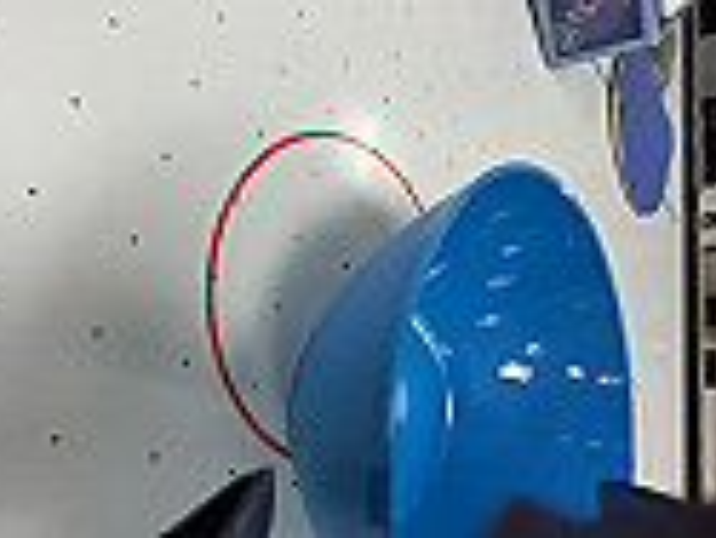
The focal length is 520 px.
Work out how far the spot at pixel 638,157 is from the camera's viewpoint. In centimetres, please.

48.4

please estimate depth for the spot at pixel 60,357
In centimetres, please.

11.8

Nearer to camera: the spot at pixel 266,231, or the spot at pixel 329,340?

spot at pixel 329,340

